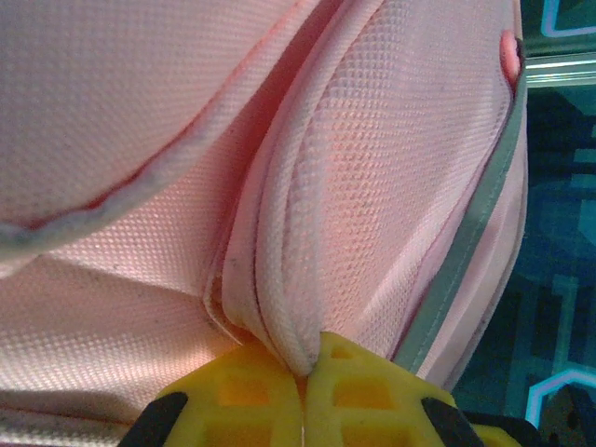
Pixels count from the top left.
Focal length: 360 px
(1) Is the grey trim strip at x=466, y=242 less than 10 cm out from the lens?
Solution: no
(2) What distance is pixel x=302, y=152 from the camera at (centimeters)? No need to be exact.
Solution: 7 cm
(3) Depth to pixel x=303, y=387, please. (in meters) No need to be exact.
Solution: 0.07 m
